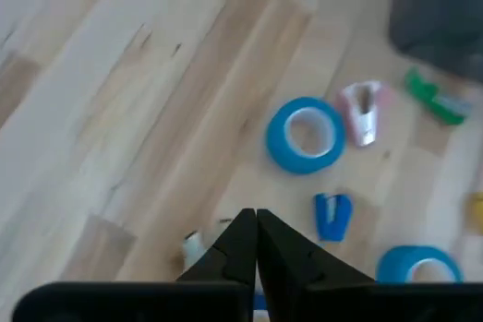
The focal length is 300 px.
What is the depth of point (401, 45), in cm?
30.1
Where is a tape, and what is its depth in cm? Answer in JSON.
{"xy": [306, 109], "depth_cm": 24.6}
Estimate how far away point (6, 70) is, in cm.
23.5
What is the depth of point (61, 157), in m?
0.23
